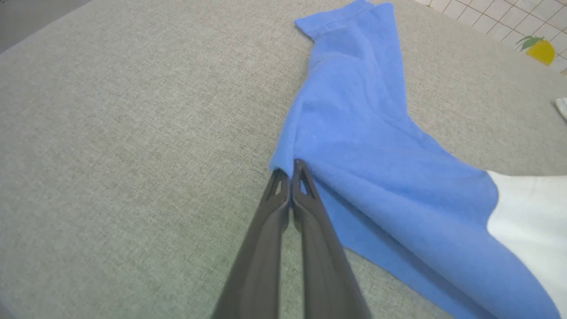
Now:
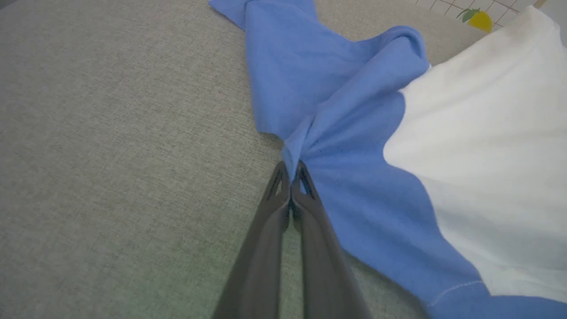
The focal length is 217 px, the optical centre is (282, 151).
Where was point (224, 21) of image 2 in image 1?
[308, 42]
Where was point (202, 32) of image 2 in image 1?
[288, 51]
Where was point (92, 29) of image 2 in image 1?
[184, 36]
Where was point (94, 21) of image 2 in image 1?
[185, 28]
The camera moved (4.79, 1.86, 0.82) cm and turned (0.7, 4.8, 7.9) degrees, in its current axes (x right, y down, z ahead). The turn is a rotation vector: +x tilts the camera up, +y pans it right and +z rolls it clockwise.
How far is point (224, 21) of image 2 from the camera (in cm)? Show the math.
Same point in image 1: (308, 42)
Lens distortion: small
With the camera's turn undone = (308, 42) rotated by (-0.7, -4.8, -7.9) degrees = (275, 44)
Disparity in x = 275 - 224 = 51 px
Pixels from centre = 275 - 282 = -7 px
Depth = (focal length * move right - pixels from centre * move ahead) / disparity = (217 * 4.79 - (-7) * 0.82) / 51 = (1039.43 - (-5.74)) / 51 = 1045.17 / 51 = 20.5 cm
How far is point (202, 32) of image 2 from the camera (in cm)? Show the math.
Same point in image 1: (288, 51)
Lens distortion: small
With the camera's turn undone = (288, 51) rotated by (-0.7, -4.8, -7.9) degrees = (256, 55)
Disparity in x = 256 - 202 = 54 px
Pixels from centre = 256 - 282 = -26 px
Depth = (focal length * move right - pixels from centre * move ahead) / disparity = (217 * 4.79 - (-26) * 0.82) / 54 = (1039.43 - (-21.32)) / 54 = 1060.75 / 54 = 19.6 cm
